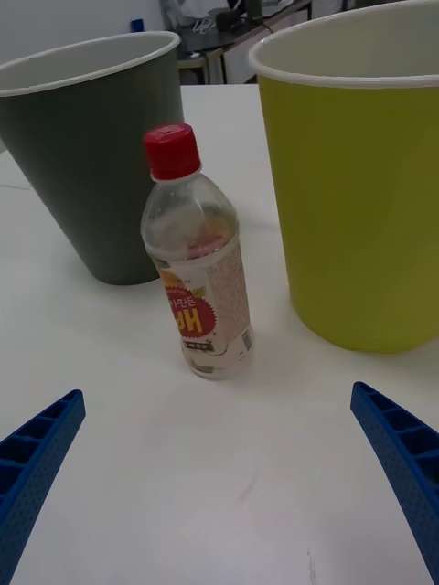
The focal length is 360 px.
Measured across, the bottle comes to 6.0 centimetres.
From the camera's viewpoint, the closer of the gray bin located at (96, 154) and the bottle is the bottle.
From the gray bin located at (96, 154) to the yellow-green bin located at (357, 179) it is 22.4 centimetres.
The photo places the yellow-green bin located at (357, 179) at a depth of 19.9 centimetres.
